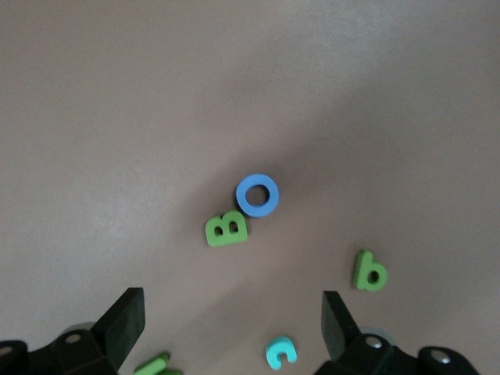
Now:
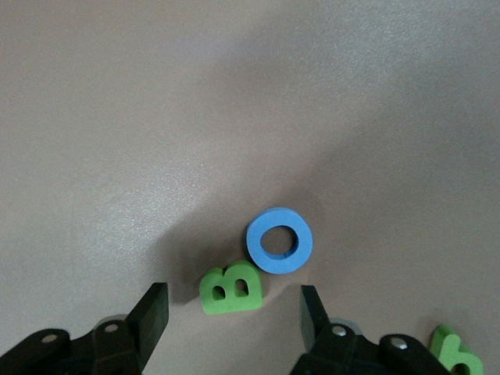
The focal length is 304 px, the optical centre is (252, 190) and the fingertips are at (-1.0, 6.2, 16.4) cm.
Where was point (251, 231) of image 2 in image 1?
[239, 189]
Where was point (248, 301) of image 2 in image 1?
[238, 236]
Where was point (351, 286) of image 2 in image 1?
[304, 224]
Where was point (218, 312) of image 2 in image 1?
[218, 244]
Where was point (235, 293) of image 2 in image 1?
[229, 231]
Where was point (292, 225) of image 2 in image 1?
[265, 184]
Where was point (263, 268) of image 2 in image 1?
[247, 213]
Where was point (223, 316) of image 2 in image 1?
[221, 248]
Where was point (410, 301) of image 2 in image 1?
[342, 234]
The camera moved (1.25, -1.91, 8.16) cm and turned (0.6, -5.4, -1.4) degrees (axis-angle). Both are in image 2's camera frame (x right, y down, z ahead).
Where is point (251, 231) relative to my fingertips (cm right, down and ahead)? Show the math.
In image 1: (239, 189)
Lens distortion: small
With the camera's turn undone = (239, 189) rotated by (-0.6, 5.4, 1.4) degrees = (268, 192)
Parallax in y = 192 - 231 = -39 px
Pixels from centre = 192 - 190 = 2 px
Depth = (focal length × move down - pixels from centre × move ahead) / parallax = (304 × (-1.91) - 2 × 8.16) / (-39) = (-580.64 - 16.32) / (-39) = -596.96 / (-39) = 15.3 cm
Right of the camera = (x - centre x) × depth / focal length = (251 - 252) × 15.3 / 304 = -0.1 cm
Down from the camera = (y - centre y) × depth / focal length = (231 - 190) × 15.3 / 304 = 2.1 cm
Offset = (right, down, depth) - fingertips = (-0.1, 2.1, 15.3) - (-1.0, 6.2, 16.4) = (0.9, -4.1, -1.1) cm
Between the fingers? no
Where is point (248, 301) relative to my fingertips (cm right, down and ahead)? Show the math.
In image 1: (238, 236)
Lens distortion: small
With the camera's turn undone = (238, 236) rotated by (-0.6, 5.4, 1.4) degrees = (266, 239)
Parallax in y = 239 - 301 = -62 px
Pixels from centre = 239 - 190 = 49 px
Depth = (focal length × move down - pixels from centre × move ahead) / parallax = (304 × (-1.91) - 49 × 8.16) / (-62) = (-580.64 - 399.84) / (-62) = -980.48 / (-62) = 15.8 cm
Right of the camera = (x - centre x) × depth / focal length = (248 - 252) × 15.8 / 304 = -0.2 cm
Down from the camera = (y - centre y) × depth / focal length = (301 - 190) × 15.8 / 304 = 5.8 cm
Offset = (right, down, depth) - fingertips = (-0.2, 5.8, 15.8) - (-1.0, 6.2, 16.4) = (0.8, -0.4, -0.6) cm
Between the fingers? yes
